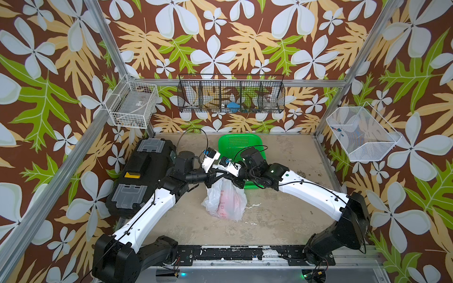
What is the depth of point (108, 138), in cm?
79.7
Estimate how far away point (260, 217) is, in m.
0.870
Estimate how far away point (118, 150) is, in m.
0.884
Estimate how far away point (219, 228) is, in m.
0.838
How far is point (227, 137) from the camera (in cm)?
109.4
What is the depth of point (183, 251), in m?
0.766
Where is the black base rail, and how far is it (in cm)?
(185, 255), 75.7 cm
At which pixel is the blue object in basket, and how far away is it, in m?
(233, 106), 0.966 m
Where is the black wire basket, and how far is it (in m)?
(214, 93), 0.999 m
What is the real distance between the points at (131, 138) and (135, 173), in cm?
29.6
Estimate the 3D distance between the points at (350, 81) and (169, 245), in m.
1.173
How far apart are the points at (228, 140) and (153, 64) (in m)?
0.588
